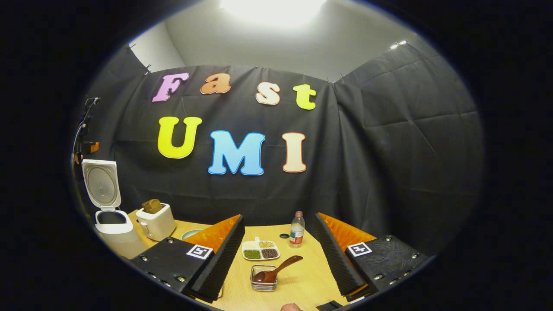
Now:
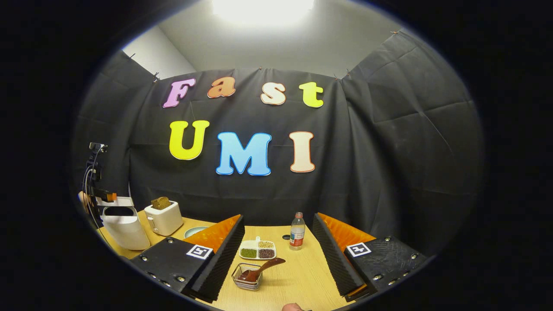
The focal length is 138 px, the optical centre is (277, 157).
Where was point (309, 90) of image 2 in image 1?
[302, 92]
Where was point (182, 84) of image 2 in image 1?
[174, 78]
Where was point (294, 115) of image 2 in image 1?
[287, 116]
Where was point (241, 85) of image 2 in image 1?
[236, 83]
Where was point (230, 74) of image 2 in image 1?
[225, 70]
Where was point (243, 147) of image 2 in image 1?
[237, 147]
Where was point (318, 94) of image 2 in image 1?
[311, 96]
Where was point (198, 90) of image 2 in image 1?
[190, 85]
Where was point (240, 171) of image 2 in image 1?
[233, 170]
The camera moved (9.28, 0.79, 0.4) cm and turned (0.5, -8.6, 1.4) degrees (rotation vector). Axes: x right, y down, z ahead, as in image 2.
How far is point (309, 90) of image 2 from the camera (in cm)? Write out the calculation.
Match in image 1: (302, 92)
Lens distortion: too large to triangulate
Depth ≈ 105.2 cm
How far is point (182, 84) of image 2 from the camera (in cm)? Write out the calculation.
Match in image 1: (174, 78)
Lens distortion: too large to triangulate
Depth ≈ 87.9 cm
